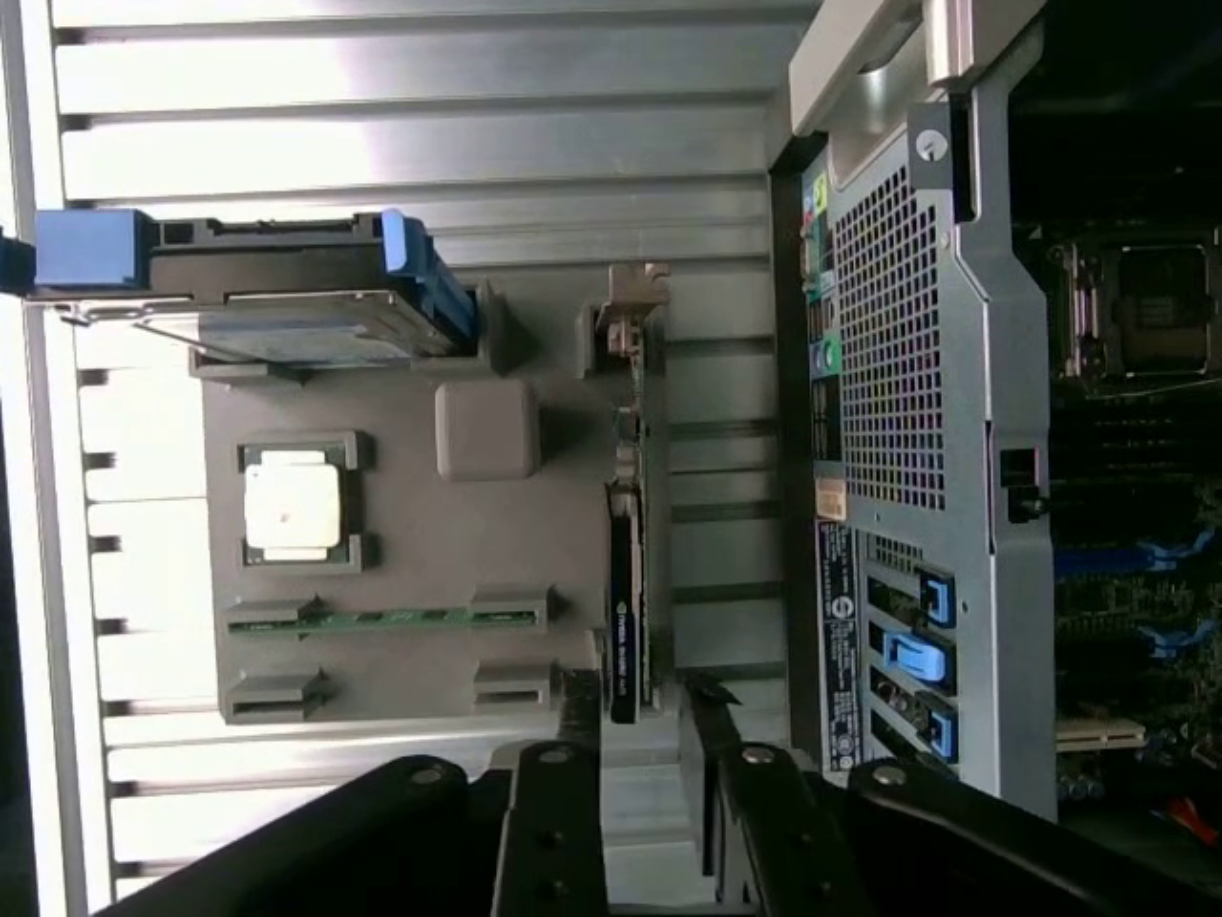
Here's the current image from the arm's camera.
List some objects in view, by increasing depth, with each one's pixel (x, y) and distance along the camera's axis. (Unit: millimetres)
- green RAM module: [436, 618], 338 mm
- gray component tray: [442, 543], 356 mm

